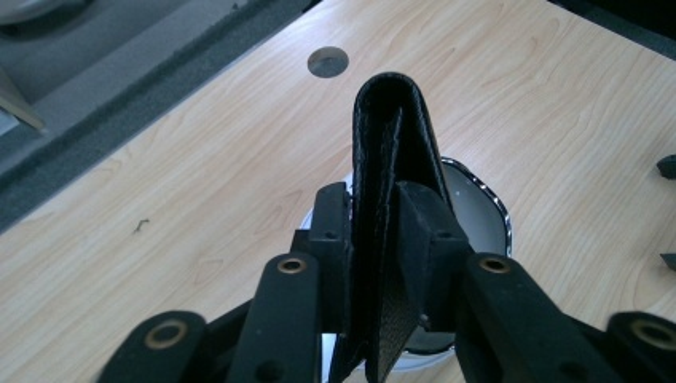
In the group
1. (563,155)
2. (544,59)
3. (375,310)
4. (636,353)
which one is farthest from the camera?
(544,59)

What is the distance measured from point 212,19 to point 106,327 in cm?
138.6

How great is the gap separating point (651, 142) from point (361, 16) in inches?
13.56

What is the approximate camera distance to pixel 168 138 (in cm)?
38.6

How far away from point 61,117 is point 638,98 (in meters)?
1.582

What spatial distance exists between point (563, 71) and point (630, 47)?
0.273 ft

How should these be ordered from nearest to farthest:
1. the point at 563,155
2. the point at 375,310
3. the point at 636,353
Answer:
the point at 636,353, the point at 375,310, the point at 563,155

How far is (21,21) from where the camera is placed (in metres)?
1.449

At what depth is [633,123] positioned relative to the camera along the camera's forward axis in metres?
0.343

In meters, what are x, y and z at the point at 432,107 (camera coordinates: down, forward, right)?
(-0.090, 0.373, 0.104)

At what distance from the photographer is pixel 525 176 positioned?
32.9cm

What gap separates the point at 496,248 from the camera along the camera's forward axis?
232 millimetres

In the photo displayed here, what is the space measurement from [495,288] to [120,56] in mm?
1643

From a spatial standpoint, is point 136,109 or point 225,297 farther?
point 136,109

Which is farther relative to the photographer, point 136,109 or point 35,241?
point 136,109

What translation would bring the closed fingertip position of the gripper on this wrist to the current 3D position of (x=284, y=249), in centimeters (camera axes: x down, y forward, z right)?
(4.8, 20.6, -5.9)

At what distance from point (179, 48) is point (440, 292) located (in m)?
1.518

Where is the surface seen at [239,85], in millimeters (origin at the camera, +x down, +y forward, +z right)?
(-126, 410, -115)

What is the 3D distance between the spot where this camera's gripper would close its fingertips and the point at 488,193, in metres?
0.148

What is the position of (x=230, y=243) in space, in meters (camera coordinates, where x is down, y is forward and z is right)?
(0.050, 0.327, -0.101)

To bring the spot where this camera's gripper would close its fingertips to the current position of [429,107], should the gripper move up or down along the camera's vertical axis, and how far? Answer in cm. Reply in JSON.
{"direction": "up", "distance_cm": 9.7}

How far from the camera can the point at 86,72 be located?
131.8cm

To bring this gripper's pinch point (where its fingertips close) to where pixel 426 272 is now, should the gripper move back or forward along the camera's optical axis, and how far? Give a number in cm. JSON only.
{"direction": "back", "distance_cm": 3.4}

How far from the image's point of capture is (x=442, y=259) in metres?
0.077

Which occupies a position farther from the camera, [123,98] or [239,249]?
[123,98]

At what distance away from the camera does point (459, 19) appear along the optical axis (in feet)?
1.395

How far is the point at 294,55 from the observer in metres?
0.424
